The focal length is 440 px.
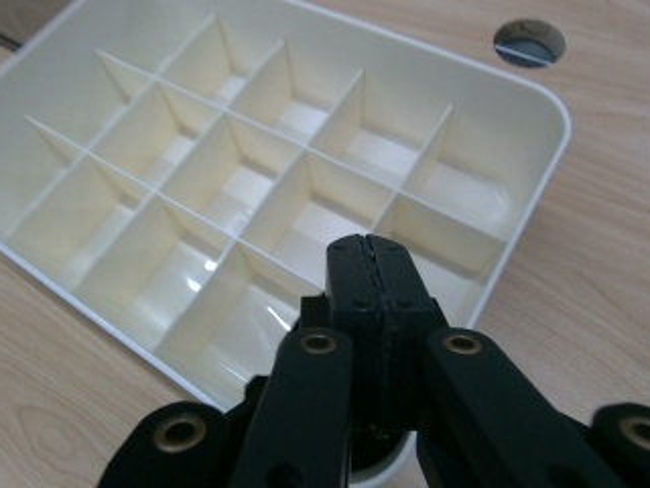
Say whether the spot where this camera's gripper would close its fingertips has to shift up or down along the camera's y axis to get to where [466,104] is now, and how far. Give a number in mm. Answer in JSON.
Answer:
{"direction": "up", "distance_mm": 81}

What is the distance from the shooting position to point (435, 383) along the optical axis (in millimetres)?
68

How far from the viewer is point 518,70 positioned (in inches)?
12.10

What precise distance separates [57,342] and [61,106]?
6.04 inches

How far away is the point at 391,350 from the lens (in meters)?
0.079

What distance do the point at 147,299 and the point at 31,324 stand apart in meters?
0.076

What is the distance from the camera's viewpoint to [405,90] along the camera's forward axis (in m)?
0.252

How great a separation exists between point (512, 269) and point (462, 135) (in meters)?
0.082

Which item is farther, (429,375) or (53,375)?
(53,375)

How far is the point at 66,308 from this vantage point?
273 mm

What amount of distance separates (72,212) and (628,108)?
360 millimetres

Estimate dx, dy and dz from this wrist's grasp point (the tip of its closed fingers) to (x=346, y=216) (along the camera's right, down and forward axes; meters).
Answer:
(0.005, -0.023, 0.160)

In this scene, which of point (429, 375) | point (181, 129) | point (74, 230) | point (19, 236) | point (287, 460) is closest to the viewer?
point (287, 460)

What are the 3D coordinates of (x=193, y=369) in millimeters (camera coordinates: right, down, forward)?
(-71, 67, 238)

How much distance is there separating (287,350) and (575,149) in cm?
27.5

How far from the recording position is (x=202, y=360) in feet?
0.808

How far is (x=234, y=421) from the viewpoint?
61 mm

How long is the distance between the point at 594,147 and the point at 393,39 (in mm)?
149

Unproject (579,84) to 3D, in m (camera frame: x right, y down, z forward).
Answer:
(0.172, -0.108, 0.297)

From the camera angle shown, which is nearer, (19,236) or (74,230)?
(19,236)

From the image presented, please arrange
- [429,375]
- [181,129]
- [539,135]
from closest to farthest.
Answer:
[429,375] < [539,135] < [181,129]

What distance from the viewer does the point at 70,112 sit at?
29.7 centimetres

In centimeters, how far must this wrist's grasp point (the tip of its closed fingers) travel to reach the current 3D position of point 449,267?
15.1

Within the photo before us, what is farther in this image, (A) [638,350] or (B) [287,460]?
(A) [638,350]

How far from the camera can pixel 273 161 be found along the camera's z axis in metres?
0.280

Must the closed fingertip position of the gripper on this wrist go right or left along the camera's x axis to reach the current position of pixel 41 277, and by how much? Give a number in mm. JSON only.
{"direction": "left", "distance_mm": 133}

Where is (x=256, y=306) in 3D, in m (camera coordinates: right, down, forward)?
(-0.040, 0.036, 0.257)
